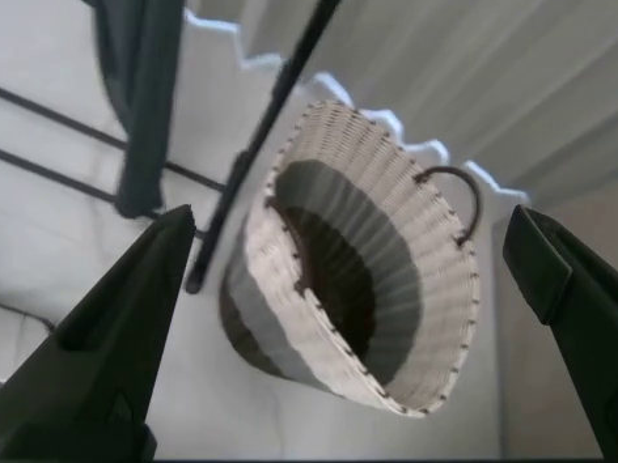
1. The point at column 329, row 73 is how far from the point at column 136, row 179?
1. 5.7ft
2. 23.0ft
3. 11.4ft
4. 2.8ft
4
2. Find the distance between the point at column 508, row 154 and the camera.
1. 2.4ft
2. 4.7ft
2
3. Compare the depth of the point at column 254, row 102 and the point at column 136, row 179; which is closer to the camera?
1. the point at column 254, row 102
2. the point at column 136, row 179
2
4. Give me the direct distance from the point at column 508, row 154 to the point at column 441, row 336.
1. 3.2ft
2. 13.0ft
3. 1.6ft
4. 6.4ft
1
